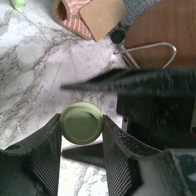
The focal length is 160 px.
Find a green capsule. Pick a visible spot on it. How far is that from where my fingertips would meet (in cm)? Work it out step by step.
Where the fingertips would meet: pixel (78, 117), depth ≈ 15.0 cm
Green capsule: pixel (81, 121), depth ≈ 12.7 cm
Forward = object depth - fingertip depth = 12.7 - 15.0 = -2.3 cm
Right of the fingertips ≈ 0.4 cm
Down from the fingertips ≈ 0.0 cm
Total distance = √(forward² + right² + down²) = √((-2.3)² + 0.4² + 0.0²) = 2.3 cm
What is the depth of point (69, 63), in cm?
37.8
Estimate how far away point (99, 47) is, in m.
0.471
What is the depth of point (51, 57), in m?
0.352
